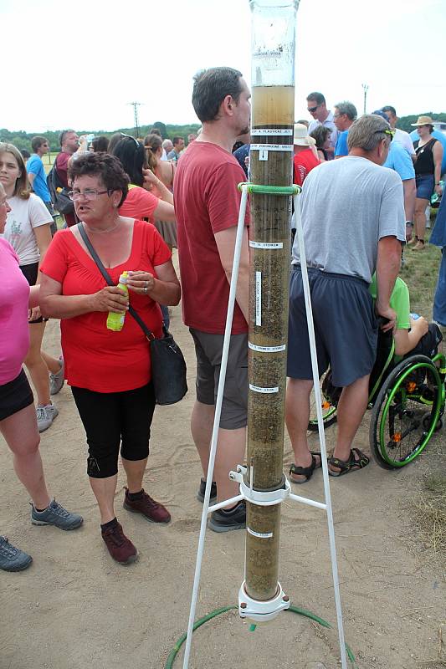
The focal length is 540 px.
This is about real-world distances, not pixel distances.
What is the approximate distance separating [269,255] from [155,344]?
112cm

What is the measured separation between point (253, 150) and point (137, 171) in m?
2.50

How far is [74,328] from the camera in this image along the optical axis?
2.37 meters

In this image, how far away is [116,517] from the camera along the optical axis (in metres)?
2.92

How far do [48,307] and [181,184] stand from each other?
2.60 ft

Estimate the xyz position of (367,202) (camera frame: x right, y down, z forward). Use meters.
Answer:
(0.73, -0.66, 2.71)

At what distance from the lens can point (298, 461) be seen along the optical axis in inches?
125

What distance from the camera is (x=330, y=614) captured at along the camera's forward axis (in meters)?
2.30

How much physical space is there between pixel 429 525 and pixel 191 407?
192cm

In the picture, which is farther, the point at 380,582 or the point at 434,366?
the point at 434,366

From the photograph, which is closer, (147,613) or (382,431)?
(147,613)

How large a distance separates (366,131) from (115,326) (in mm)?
1630

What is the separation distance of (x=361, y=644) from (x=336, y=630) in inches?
4.3

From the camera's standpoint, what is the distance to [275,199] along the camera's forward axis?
4.54 ft

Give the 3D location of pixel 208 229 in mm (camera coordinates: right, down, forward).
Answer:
(-62, -459, 2350)

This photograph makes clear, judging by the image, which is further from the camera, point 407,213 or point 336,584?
point 407,213

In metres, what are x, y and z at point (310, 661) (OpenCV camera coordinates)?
(0.34, 1.26, 2.07)

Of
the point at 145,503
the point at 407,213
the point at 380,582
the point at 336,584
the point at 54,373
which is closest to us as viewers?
the point at 336,584

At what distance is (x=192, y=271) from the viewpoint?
97.8 inches

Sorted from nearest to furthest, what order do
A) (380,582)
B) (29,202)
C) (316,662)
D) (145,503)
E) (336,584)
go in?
(336,584), (316,662), (380,582), (145,503), (29,202)

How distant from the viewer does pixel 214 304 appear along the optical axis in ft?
8.12

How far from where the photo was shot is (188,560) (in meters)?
2.61

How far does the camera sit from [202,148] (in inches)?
91.4
